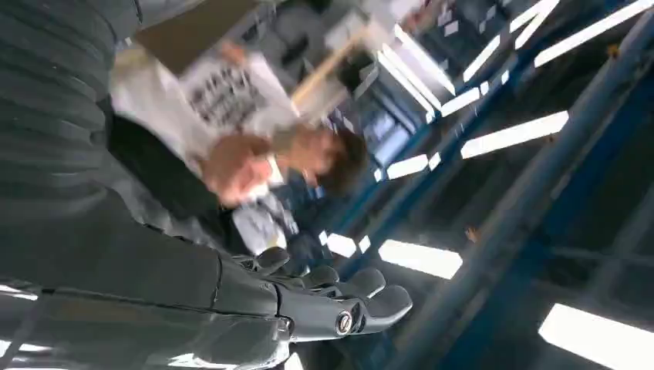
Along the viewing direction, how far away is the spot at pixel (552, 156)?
~246 cm
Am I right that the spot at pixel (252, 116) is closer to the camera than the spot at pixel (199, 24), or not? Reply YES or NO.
NO
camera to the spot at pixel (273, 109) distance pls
~118 cm
